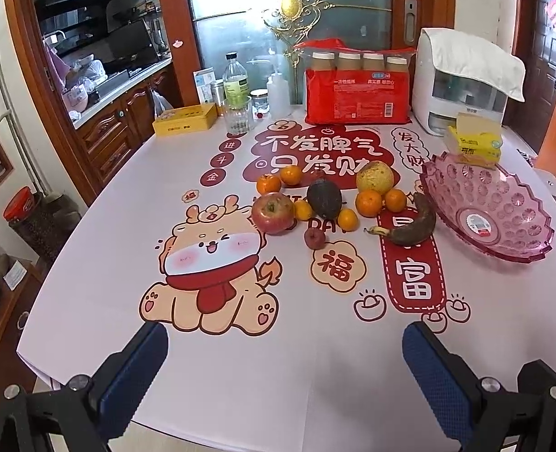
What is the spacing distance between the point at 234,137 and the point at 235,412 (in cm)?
62.7

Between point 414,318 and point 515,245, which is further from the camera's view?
point 515,245

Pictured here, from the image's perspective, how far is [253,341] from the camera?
327 mm

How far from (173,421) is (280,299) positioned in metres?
0.215

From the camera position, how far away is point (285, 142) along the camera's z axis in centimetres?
65.6

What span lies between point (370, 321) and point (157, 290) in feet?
1.014

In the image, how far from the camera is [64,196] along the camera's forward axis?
4.088 feet

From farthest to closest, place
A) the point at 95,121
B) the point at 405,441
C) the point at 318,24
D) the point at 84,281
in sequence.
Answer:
1. the point at 95,121
2. the point at 318,24
3. the point at 84,281
4. the point at 405,441

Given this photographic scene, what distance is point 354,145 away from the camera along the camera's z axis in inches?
24.57

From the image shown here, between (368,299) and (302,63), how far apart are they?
0.731 m

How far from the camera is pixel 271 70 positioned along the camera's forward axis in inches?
29.07

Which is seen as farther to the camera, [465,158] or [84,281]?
[465,158]

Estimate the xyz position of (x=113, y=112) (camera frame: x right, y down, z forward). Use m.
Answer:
(-1.015, -0.723, 1.423)

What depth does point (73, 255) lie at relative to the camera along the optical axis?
46.5 cm

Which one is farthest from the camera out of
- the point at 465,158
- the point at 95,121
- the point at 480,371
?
the point at 95,121

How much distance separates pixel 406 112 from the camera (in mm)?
675

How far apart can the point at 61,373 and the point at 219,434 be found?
0.278 metres

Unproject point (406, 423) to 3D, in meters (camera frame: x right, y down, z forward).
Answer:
(0.145, 0.218, 0.231)

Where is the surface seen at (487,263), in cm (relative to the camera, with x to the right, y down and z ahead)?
(34.4, 5.6, 36.3)

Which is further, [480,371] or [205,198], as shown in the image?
[205,198]

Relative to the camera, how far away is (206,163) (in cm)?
62.8

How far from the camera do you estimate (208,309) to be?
363 millimetres

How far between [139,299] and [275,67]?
2.462 ft
